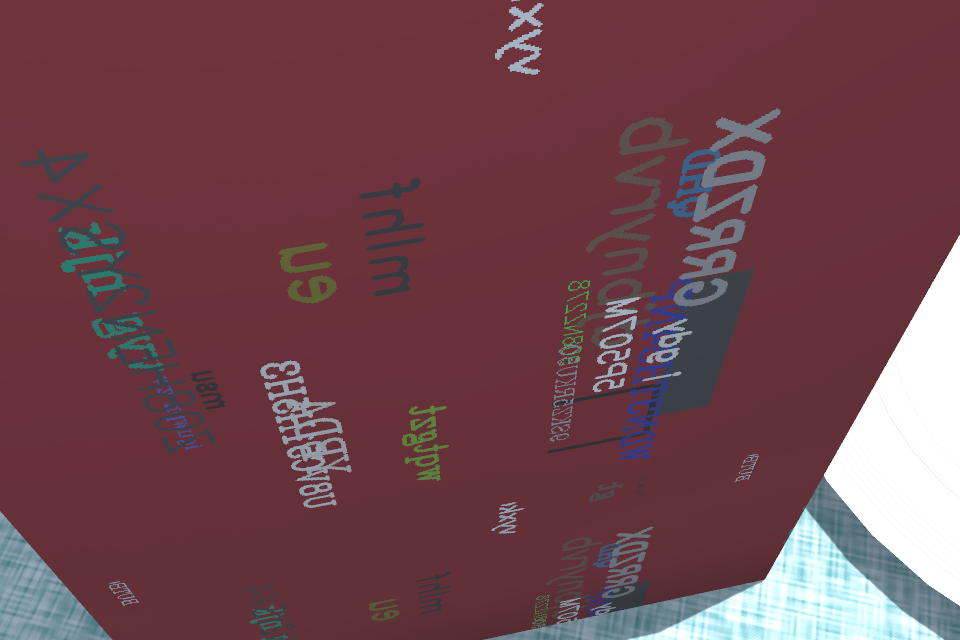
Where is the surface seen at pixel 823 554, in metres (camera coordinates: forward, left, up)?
(0.287, -0.090, -0.062)

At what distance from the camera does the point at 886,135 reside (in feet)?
0.47

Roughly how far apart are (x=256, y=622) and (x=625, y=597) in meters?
0.09

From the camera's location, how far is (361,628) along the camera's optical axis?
0.818 ft

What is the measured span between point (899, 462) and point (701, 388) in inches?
5.02

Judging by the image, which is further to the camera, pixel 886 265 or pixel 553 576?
pixel 553 576

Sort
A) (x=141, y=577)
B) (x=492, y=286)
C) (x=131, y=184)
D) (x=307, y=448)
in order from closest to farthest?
(x=131, y=184), (x=492, y=286), (x=307, y=448), (x=141, y=577)

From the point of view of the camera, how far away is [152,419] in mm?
160

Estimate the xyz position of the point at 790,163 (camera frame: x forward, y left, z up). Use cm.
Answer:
(14.3, -4.1, 2.0)

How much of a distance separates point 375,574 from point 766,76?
138 millimetres

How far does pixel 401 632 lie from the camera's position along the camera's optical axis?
0.844ft

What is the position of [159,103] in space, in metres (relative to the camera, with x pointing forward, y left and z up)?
(0.113, 0.033, 0.022)

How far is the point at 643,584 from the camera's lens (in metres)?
0.27

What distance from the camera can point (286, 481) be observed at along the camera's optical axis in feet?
0.61

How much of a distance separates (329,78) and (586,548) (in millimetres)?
150

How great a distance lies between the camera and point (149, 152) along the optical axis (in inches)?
4.63

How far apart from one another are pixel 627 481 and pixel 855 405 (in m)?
0.05

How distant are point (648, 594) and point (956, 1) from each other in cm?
18.2

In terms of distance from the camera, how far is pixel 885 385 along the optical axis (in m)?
0.31

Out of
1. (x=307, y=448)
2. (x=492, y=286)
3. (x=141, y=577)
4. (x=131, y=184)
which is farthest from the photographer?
(x=141, y=577)

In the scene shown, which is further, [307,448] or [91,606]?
[91,606]

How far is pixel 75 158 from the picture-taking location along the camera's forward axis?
116mm
